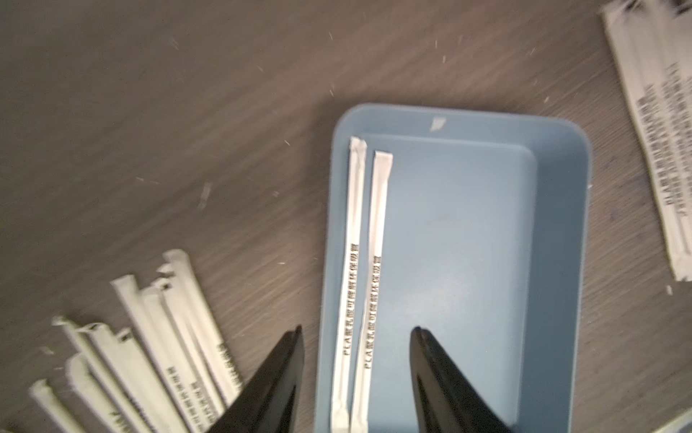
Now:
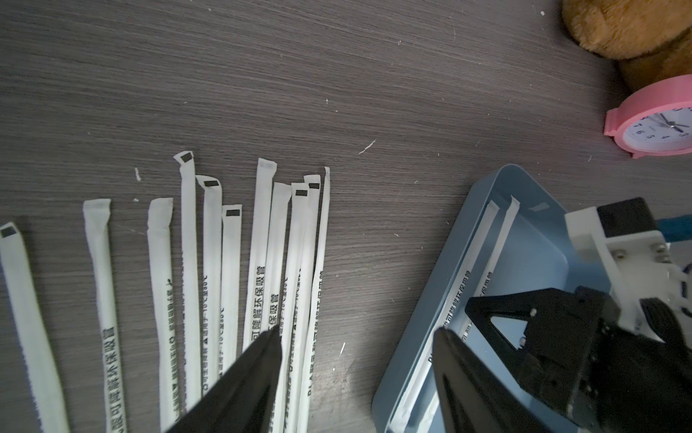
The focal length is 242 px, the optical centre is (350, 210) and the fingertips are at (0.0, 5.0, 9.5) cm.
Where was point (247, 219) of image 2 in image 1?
[139, 335]
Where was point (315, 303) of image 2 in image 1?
[227, 373]
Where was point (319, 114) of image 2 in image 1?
[142, 197]
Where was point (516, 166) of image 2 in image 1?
[359, 110]
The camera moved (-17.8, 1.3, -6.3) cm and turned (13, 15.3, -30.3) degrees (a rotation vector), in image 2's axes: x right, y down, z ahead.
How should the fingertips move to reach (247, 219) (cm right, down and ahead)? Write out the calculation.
Same point in image 1: (139, 335)
Lens distortion: small
Without the rotation = (139, 335) rotated by (-13, -15.3, 30.3) degrees = (-139, 257)
Disparity in x = -139 − 247 = -386 px
Pixels from centre = -139 − 350 = -489 px
Depth = (focal length × move right − pixels from centre × move ahead) ÷ disparity = (242 × (-17.8) − (-489) × (-6.3)) ÷ (-386) = (-4307.6 − 3080.7) ÷ (-386) = -7388.3 ÷ (-386) = 19.1 cm
Right of the camera = (x − centre x) × depth ÷ focal length = (247 − 350) × 19.1 ÷ 242 = -8.1 cm
Down from the camera = (y − centre y) × depth ÷ focal length = (219 − 210) × 19.1 ÷ 242 = 0.7 cm
From the fingertips = (right, down, depth) − fingertips = (-8.1, 0.7, 19.1) − (0.0, 5.0, 9.5) = (-8.1, -4.3, 9.6) cm
Would the fingertips close on that exact spot? no
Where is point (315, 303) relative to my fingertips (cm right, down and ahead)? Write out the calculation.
Same point in image 1: (227, 373)
Lens distortion: small
Without the rotation = (227, 373) rotated by (-13, -15.3, 30.3) degrees = (-35, 374)
Disparity in x = -35 − 315 = -350 px
Pixels from centre = -35 − 350 = -385 px
Depth = (focal length × move right − pixels from centre × move ahead) ÷ disparity = (242 × (-17.8) − (-385) × (-6.3)) ÷ (-350) = (-4307.6 − 2425.5) ÷ (-350) = -6733.1 ÷ (-350) = 19.2 cm
Right of the camera ≈ -2.8 cm
Down from the camera ≈ 7.0 cm
From the fingertips = (right, down, depth) − fingertips = (-2.8, 7.0, 19.2) − (0.0, 5.0, 9.5) = (-2.8, 2.0, 9.7) cm
Would the fingertips close on that exact spot? no
